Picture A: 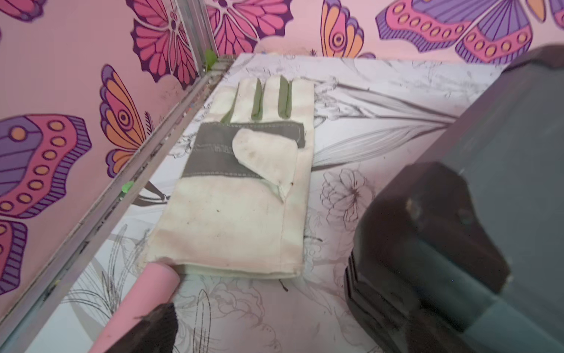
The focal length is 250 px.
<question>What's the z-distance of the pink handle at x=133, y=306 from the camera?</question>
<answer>16.5 cm.</answer>
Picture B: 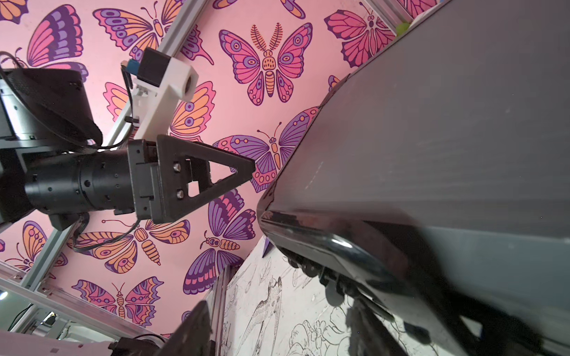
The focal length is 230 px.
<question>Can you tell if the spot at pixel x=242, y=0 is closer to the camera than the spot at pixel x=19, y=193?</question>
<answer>No.</answer>
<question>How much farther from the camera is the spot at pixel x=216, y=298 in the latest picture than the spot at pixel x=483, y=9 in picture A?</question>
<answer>25.0 cm.</answer>
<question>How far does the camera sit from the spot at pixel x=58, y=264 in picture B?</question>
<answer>57.9 cm.</answer>
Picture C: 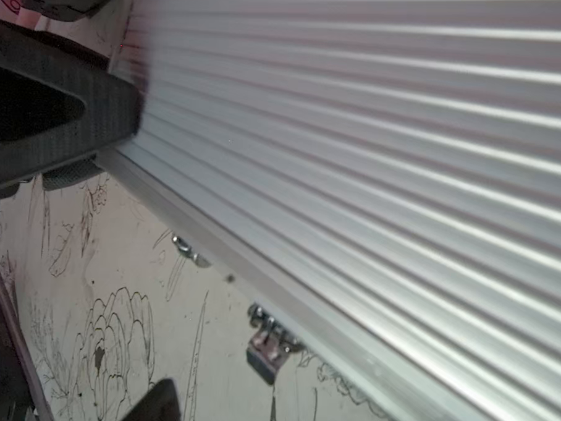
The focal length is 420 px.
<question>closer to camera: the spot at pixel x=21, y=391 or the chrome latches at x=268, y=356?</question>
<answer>The chrome latches at x=268, y=356.</answer>
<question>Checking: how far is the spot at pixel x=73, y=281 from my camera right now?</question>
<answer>35.5 cm.</answer>
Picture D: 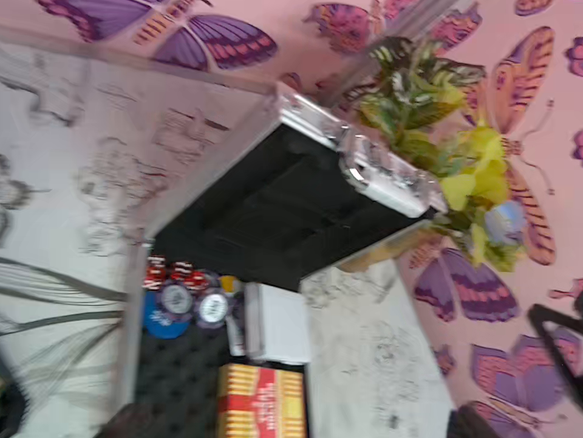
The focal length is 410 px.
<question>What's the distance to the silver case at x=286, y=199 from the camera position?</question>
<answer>36.8 cm.</answer>
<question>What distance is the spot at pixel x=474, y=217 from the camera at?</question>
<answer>49.1 cm.</answer>
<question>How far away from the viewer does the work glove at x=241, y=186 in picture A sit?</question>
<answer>22.8 cm.</answer>
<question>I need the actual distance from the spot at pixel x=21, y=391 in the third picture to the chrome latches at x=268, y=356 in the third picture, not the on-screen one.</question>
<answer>31.5 cm.</answer>
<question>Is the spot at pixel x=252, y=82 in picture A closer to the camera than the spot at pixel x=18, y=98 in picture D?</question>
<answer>Yes.</answer>
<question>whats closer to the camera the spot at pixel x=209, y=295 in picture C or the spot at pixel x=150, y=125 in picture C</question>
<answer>The spot at pixel x=150, y=125 in picture C.</answer>
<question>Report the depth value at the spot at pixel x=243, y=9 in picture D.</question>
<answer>54.6 cm.</answer>
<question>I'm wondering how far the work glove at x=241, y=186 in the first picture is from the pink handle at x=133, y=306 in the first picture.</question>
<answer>11.1 cm.</answer>
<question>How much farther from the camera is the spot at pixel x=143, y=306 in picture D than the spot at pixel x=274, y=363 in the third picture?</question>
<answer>20.0 cm.</answer>
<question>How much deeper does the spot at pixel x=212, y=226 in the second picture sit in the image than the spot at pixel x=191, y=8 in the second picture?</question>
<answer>13.7 cm.</answer>
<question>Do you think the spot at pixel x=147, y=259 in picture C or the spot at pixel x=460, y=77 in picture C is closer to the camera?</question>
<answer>The spot at pixel x=460, y=77 in picture C.</answer>
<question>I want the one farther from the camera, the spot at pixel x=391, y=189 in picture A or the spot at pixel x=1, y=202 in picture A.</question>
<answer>The spot at pixel x=1, y=202 in picture A.</answer>
